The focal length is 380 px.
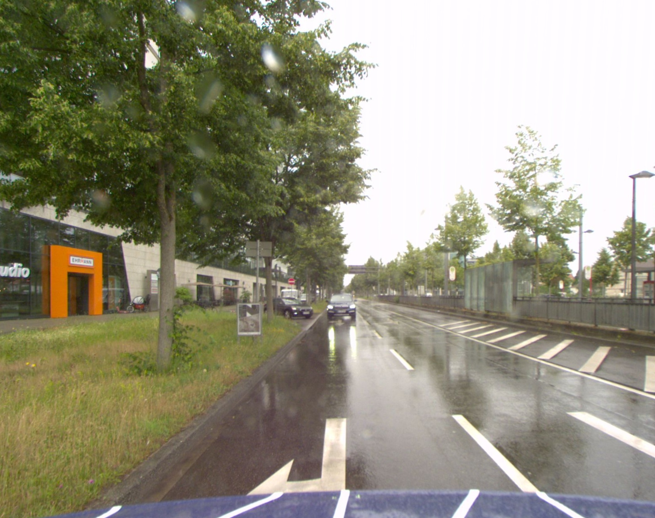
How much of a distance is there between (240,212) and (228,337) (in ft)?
15.9

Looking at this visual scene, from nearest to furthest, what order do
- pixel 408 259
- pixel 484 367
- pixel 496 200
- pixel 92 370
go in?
pixel 92 370
pixel 484 367
pixel 496 200
pixel 408 259

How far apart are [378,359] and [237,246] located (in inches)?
444

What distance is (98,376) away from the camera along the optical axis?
6793 millimetres

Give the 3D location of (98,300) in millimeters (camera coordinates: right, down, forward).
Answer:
(-14661, 2792, 25182)

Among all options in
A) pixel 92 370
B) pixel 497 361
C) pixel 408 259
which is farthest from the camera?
pixel 408 259

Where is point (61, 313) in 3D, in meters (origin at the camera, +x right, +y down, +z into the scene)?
(-14.79, 3.14, 21.90)

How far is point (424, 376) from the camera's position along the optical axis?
7416 millimetres

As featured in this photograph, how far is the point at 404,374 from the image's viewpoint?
786 cm

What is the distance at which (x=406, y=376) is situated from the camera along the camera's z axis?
736 cm

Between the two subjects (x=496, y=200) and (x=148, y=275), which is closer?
(x=496, y=200)

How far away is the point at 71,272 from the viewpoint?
75.2 feet

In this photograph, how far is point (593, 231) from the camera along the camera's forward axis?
102 ft

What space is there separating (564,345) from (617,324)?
1.63m

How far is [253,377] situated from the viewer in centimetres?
730

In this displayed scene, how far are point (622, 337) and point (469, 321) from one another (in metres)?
10.8

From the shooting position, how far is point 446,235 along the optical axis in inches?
1038

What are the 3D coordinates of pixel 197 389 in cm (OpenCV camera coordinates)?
(-197, 199, 572)

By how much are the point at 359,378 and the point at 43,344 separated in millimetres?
8172

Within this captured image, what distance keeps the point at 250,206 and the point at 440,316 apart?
19558mm

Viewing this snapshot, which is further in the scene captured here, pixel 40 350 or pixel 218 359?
pixel 40 350

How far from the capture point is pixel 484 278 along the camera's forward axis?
2120 cm

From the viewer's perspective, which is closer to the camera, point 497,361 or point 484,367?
point 484,367
